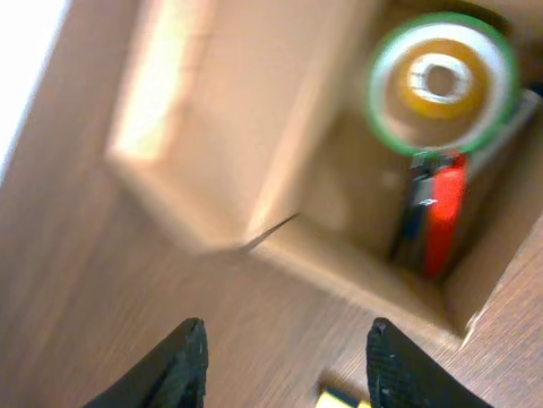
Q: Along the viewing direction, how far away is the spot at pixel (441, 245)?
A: Roughly 26.2 cm.
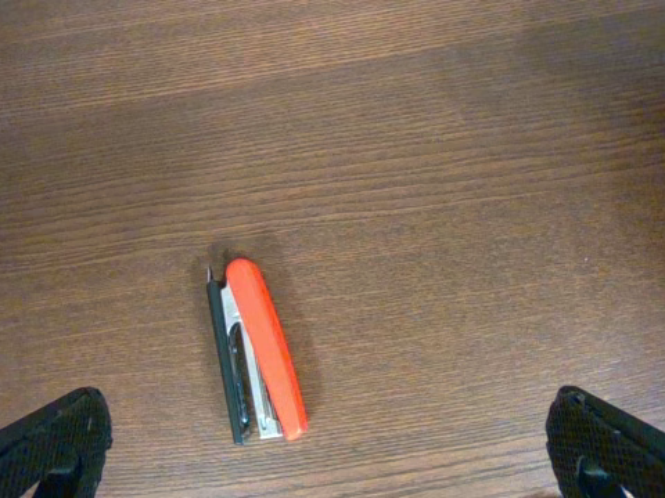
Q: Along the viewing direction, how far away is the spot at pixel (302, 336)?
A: Roughly 27.0 cm.
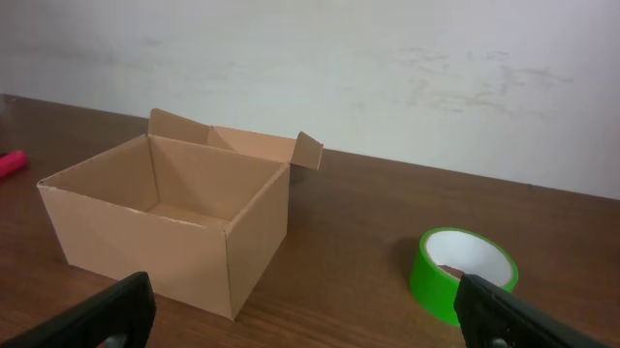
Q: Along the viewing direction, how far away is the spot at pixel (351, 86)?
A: Roughly 58.4 cm.
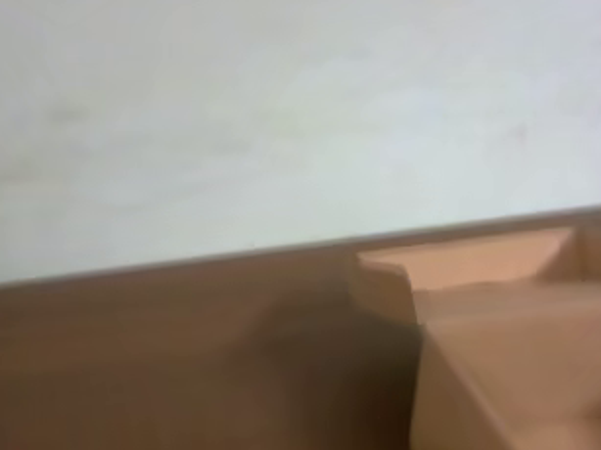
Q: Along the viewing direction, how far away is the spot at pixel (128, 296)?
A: Roughly 60.2 cm.
